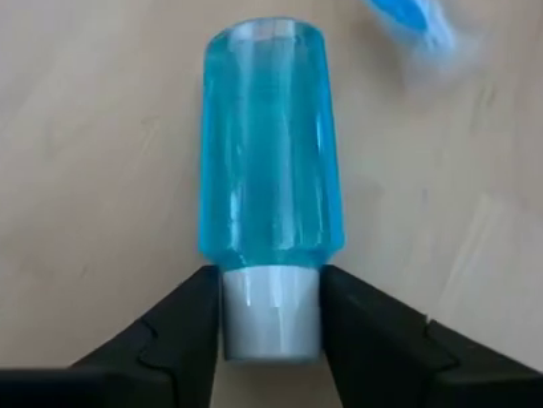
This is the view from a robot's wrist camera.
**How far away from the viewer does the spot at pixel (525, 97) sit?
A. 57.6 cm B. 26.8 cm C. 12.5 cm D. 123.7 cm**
C

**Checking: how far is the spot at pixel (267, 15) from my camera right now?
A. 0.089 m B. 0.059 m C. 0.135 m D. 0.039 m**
C

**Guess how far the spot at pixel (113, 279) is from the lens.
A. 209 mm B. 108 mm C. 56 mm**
B

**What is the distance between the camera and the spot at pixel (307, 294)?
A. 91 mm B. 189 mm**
A

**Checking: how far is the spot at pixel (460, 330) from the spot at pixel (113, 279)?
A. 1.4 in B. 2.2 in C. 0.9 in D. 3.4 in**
D

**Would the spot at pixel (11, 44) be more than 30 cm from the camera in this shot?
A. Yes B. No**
B

